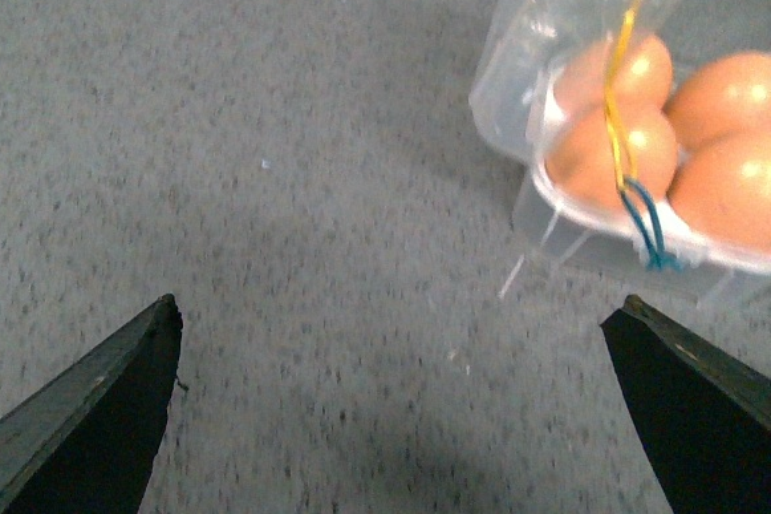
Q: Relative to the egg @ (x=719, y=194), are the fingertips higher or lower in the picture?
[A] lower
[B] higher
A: [A] lower
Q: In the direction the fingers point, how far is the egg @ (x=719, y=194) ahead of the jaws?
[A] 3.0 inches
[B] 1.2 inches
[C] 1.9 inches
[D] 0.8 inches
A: [A] 3.0 inches
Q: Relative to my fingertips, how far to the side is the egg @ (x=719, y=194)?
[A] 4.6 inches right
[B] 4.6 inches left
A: [A] 4.6 inches right
